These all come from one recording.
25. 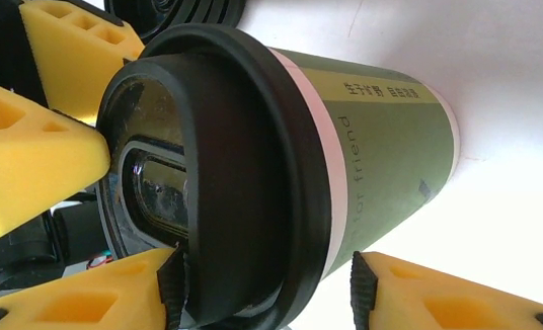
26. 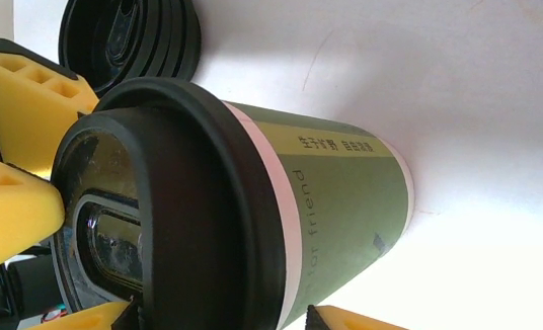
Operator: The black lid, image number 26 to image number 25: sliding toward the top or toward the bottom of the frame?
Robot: toward the top
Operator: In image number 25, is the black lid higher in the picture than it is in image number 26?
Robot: yes
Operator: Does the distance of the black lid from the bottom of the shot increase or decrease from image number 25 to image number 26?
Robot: decrease
